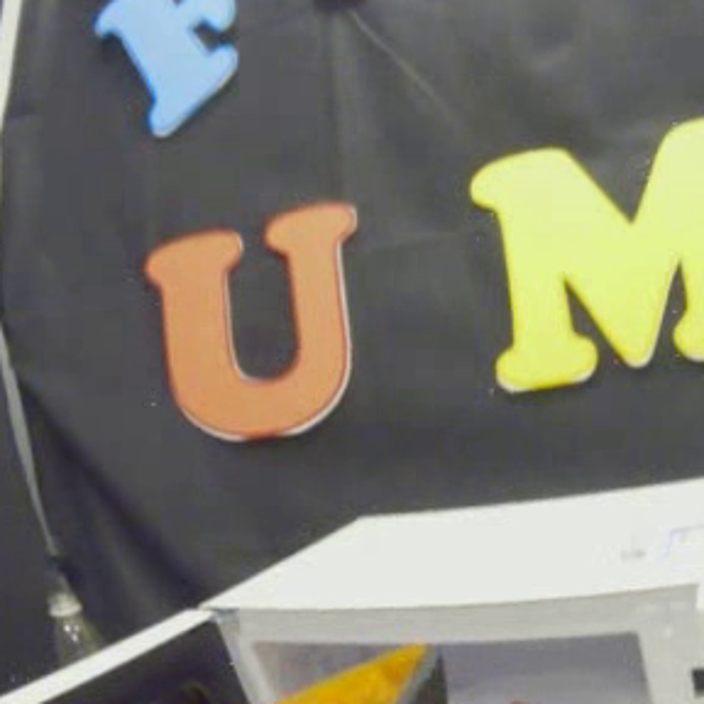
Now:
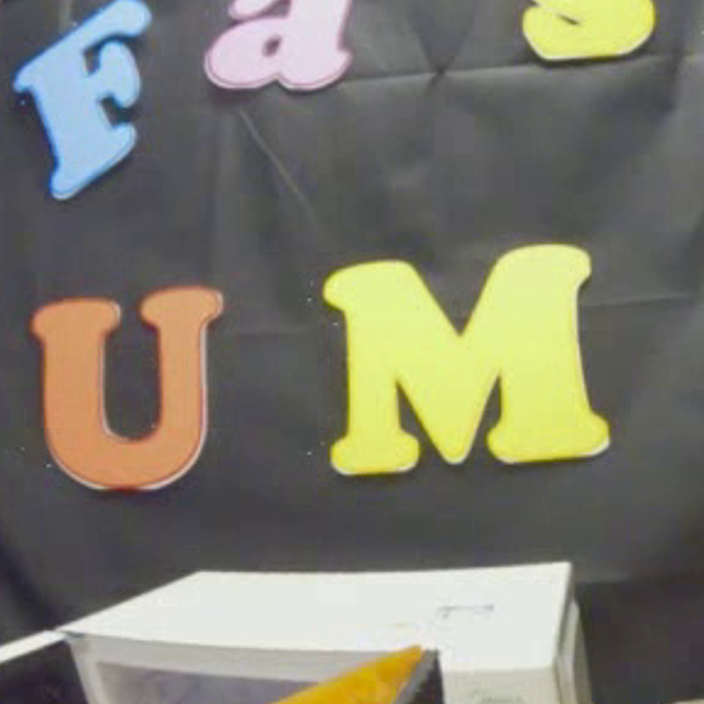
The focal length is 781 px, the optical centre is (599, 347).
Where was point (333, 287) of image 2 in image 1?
[481, 185]
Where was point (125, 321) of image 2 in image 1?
[249, 252]
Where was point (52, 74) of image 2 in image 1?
[136, 11]
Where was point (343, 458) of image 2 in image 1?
[511, 373]
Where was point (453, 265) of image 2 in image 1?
[614, 147]
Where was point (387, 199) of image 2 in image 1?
[530, 86]
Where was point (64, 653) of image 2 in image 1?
[213, 635]
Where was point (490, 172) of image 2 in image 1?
[641, 46]
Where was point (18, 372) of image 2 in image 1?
[135, 324]
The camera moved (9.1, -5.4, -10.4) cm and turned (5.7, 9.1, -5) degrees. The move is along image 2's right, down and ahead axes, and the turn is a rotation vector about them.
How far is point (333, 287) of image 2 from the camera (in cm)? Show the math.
Same point in image 1: (481, 185)
Lens distortion: too large to triangulate
Estimated depth ≈ 99.5 cm
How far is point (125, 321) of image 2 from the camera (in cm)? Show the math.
Same point in image 1: (249, 252)
Lens distortion: too large to triangulate
Estimated depth ≈ 93.1 cm
